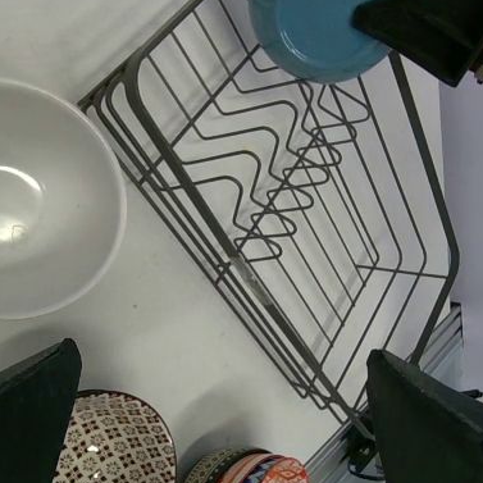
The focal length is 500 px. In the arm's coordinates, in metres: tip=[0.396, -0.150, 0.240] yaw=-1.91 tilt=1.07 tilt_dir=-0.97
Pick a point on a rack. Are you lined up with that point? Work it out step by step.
Rack: pixel (296, 186)
Going straight down, the gripper lands at: (17, 312)
Offset right in the picture ≈ 0.310 m
Offset up in the picture ≈ 0.096 m
Picture right, in the arm's axes = (cos(yaw), sin(yaw)) = (cos(-1.91), sin(-1.91)) = (-0.333, -0.943)
Picture up, in the arm's axes = (-sin(yaw), cos(yaw)) = (0.943, -0.333)
Move = offset right * picture right + offset up * picture up = 0.310 * (-0.333, -0.943) + 0.096 * (0.943, -0.333) = (-0.013, -0.324) m
New position = tip + move = (0.396, -0.150) + (-0.013, -0.324) = (0.383, -0.474) m
Distance to move = sqrt((-0.013)^2 + (-0.324)^2) = 0.324 m
Lined up (within 0.02 m)? 0.324 >= 0.02, so no
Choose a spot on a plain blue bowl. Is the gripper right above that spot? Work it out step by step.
Plain blue bowl: pixel (304, 31)
Going straight down, the gripper lands at: (17, 312)
Offset right in the picture ≈ 0.177 m
Offset up in the picture ≈ 0.177 m
Picture right, in the arm's axes = (cos(yaw), sin(yaw)) = (cos(-1.91), sin(-1.91)) = (-0.333, -0.943)
Picture up, in the arm's axes = (-sin(yaw), cos(yaw)) = (0.943, -0.333)
Move = offset right * picture right + offset up * picture up = 0.177 * (-0.333, -0.943) + 0.177 * (0.943, -0.333) = (0.108, -0.226) m
New position = tip + move = (0.396, -0.150) + (0.108, -0.226) = (0.504, -0.376) m
Distance to move = sqrt(0.108^2 + (-0.226)^2) = 0.250 m
Lined up (within 0.02 m)? 0.250 >= 0.02, so no
